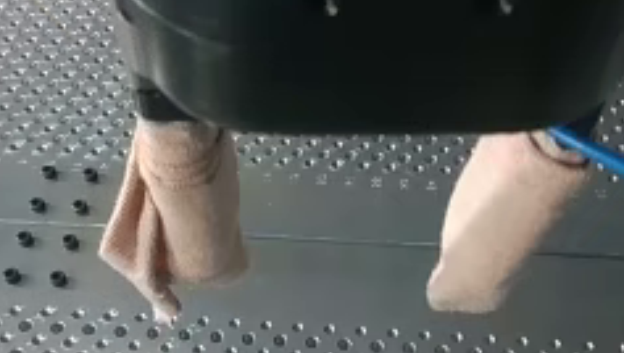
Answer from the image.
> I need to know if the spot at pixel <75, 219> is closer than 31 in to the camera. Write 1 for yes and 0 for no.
1
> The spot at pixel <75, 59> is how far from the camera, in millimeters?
662 mm
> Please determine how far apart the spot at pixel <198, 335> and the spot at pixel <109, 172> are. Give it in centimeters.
15.5 cm
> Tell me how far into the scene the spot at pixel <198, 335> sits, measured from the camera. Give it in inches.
19.4 in
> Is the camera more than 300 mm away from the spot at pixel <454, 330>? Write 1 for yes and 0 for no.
1
